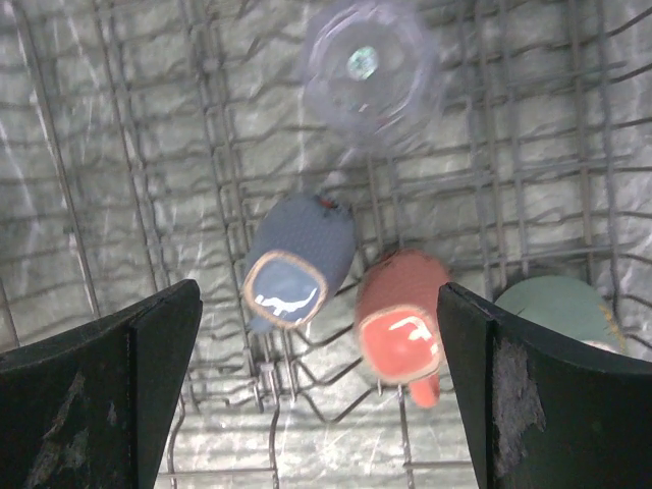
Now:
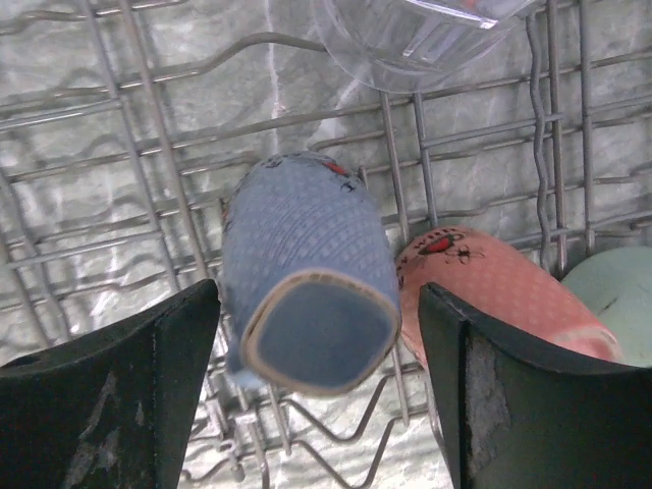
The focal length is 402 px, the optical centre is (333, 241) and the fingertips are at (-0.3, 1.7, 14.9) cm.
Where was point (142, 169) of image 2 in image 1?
[220, 197]
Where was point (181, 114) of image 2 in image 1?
[246, 166]
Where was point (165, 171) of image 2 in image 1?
[233, 199]
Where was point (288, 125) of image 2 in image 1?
[309, 175]
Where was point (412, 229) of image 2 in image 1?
[386, 248]
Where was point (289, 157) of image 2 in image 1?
[304, 195]
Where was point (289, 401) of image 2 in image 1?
[299, 362]
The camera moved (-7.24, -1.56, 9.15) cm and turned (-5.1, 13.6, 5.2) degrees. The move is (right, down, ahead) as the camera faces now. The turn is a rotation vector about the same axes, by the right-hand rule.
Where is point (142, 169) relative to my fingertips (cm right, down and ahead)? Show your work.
Match in image 1: (220, 197)
Lens distortion: small
Without the rotation = (220, 197) rotated by (5.1, -13.6, -5.2) degrees = (99, 170)
Disparity in x = 99 - 142 = -43 px
Pixels from centre = 99 - 333 = -234 px
Depth = (focal length * move right - pixels from centre * move ahead) / disparity = (402 * (-7.24) - (-234) * 9.15) / (-43) = (-2910.48 - (-2141.1)) / (-43) = -769.38 / (-43) = 17.9 cm
Right of the camera = (x - centre x) * depth / focal length = (142 - 333) * 17.9 / 402 = -8.5 cm
Down from the camera = (y - centre y) * depth / focal length = (169 - 241) * 17.9 / 402 = -3.2 cm
Offset = (right, down, depth) - fingertips = (-8.5, -3.2, 17.9) - (-0.3, 1.7, 14.9) = (-8.2, -4.9, 3.0) cm
Would closing now pinch that exact spot? no
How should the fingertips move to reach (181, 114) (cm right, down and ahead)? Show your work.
Match in image 1: (246, 166)
Lens distortion: small
Without the rotation = (246, 166) rotated by (5.1, -13.6, -5.2) degrees = (126, 133)
Disparity in x = 126 - 181 = -55 px
Pixels from centre = 126 - 333 = -207 px
Depth = (focal length * move right - pixels from centre * move ahead) / disparity = (402 * (-7.24) - (-207) * 9.15) / (-55) = (-2910.48 - (-1894.05)) / (-55) = -1016.43 / (-55) = 18.5 cm
Right of the camera = (x - centre x) * depth / focal length = (181 - 333) * 18.5 / 402 = -7.0 cm
Down from the camera = (y - centre y) * depth / focal length = (114 - 241) * 18.5 / 402 = -5.8 cm
Offset = (right, down, depth) - fingertips = (-7.0, -5.8, 18.5) - (-0.3, 1.7, 14.9) = (-6.7, -7.5, 3.6) cm
Would closing now pinch that exact spot? no
